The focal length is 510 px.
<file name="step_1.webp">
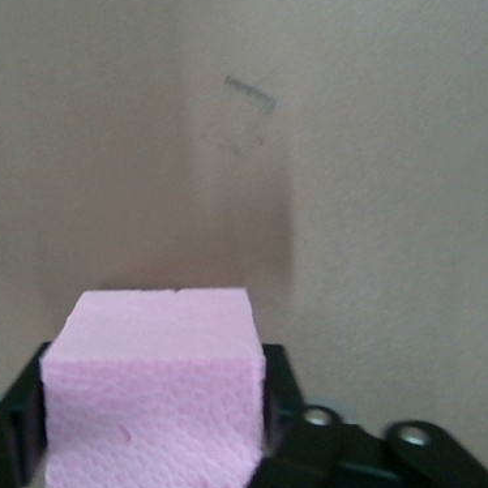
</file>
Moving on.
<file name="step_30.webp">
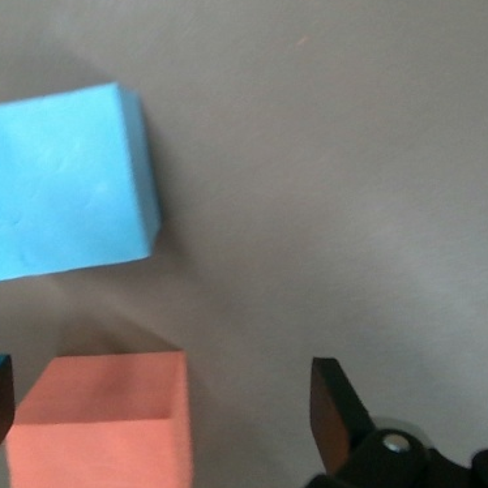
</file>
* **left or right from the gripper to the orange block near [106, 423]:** Left
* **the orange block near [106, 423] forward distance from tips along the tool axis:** 1.4 centimetres
